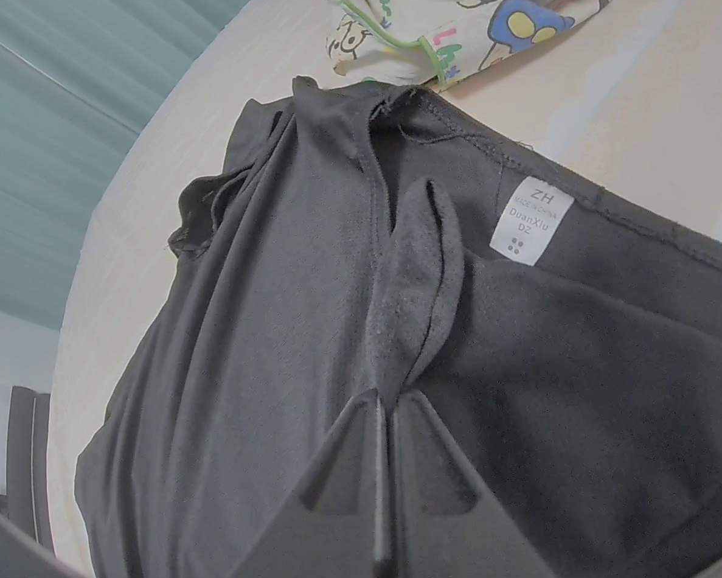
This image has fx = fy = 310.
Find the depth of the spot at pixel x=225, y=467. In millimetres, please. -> 156 millimetres
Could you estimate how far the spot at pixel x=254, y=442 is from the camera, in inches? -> 5.9 inches
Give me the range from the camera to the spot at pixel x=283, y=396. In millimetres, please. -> 147 millimetres
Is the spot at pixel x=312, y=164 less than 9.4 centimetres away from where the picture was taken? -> no
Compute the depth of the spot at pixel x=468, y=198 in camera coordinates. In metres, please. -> 0.118 metres
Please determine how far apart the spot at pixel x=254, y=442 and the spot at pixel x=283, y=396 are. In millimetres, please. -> 30 millimetres
